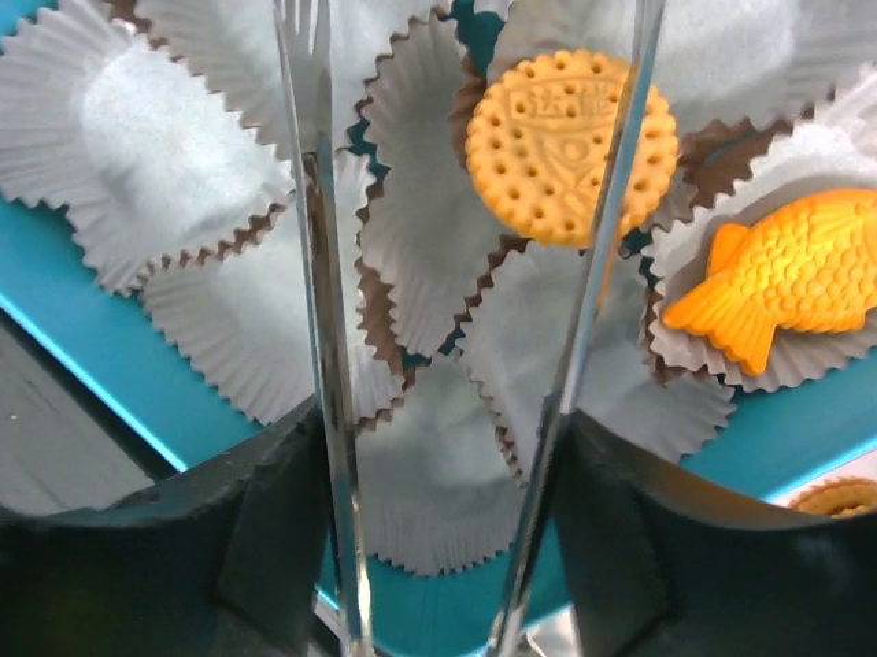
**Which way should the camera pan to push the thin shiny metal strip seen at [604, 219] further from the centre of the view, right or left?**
Left

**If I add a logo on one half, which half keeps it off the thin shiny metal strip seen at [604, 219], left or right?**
Left

